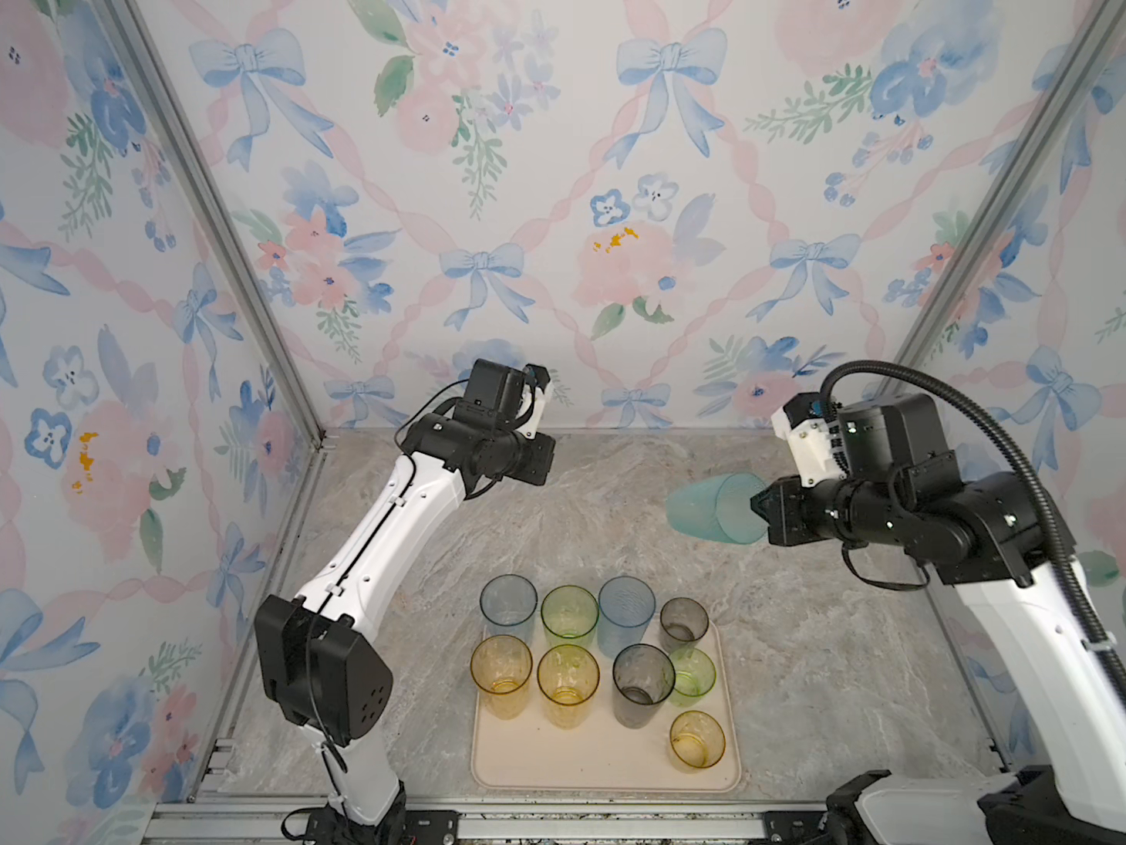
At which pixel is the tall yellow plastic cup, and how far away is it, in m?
(560, 675), 0.823 m
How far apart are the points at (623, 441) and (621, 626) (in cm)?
52.5
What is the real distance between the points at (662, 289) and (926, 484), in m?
0.697
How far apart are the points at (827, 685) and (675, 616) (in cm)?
25.3
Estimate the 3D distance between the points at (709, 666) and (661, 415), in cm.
60.0
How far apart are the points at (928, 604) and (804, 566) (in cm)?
22.8
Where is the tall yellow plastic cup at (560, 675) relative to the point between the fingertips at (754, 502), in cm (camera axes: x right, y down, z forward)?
-22.6, 24.9, 15.1
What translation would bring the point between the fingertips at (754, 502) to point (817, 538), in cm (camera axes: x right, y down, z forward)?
3.1, 3.4, -9.3
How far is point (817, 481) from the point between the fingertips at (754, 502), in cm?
10.6
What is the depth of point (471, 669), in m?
0.767
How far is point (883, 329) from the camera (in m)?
1.098
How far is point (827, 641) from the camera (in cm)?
94.5
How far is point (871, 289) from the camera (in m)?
1.035
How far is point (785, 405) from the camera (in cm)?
59.0
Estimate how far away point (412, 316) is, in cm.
107.6
